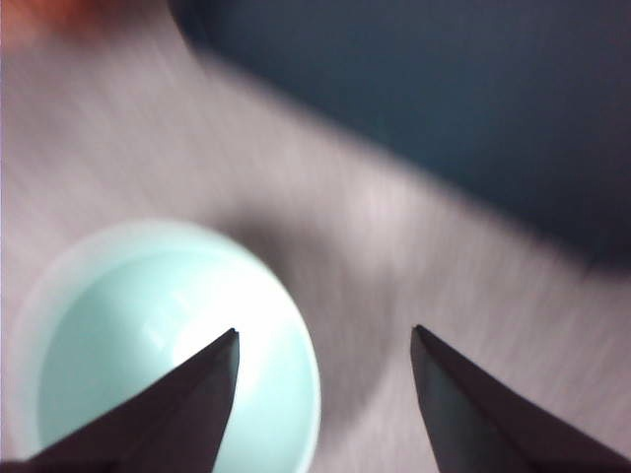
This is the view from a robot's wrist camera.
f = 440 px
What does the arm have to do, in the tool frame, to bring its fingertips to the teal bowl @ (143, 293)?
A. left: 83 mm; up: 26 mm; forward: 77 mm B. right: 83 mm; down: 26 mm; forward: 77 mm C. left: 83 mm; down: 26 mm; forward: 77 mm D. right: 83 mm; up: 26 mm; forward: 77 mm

C. left: 83 mm; down: 26 mm; forward: 77 mm

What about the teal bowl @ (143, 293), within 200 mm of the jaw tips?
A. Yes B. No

A. Yes

